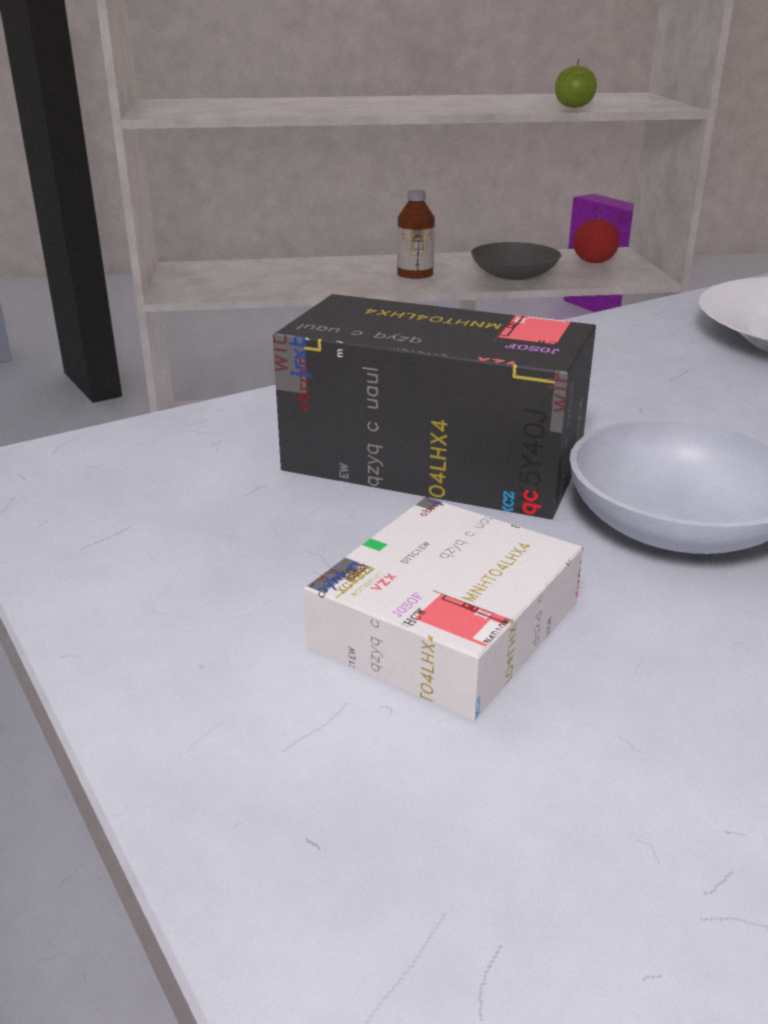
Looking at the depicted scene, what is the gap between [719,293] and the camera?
0.68 m

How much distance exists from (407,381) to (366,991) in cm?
26.3

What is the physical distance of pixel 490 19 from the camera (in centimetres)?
338.8

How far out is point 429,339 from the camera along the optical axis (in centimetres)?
43.5

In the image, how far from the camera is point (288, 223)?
11.975 feet

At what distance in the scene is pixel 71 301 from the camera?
2460 millimetres

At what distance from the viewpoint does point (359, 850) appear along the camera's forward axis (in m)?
0.27

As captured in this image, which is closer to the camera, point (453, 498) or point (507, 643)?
point (507, 643)

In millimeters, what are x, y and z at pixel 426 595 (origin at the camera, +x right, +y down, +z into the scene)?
(15, 29, 334)

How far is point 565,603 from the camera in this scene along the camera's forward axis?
36.5 centimetres

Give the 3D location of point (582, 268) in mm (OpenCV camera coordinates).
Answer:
(353, -433, 1688)

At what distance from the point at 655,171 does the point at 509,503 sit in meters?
1.44

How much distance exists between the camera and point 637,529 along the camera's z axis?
390 mm

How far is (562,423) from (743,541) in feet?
0.29

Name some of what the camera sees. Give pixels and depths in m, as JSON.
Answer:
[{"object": "box", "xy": [434, 401], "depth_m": 0.428}]

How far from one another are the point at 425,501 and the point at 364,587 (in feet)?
0.22

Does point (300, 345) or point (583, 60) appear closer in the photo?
point (300, 345)

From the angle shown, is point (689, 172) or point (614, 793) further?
point (689, 172)
